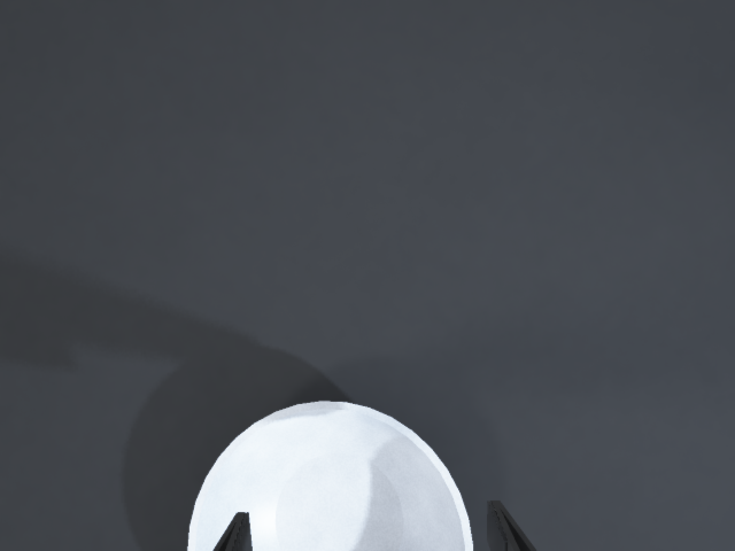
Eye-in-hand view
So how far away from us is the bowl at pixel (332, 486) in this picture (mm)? About 211 millimetres.
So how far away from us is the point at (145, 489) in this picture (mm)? About 221 millimetres.
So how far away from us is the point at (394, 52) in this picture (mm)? About 246 millimetres.
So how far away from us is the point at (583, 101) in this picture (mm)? About 233 millimetres.
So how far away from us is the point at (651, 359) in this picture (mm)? About 212 millimetres.
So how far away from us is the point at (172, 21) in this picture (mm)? About 260 millimetres.
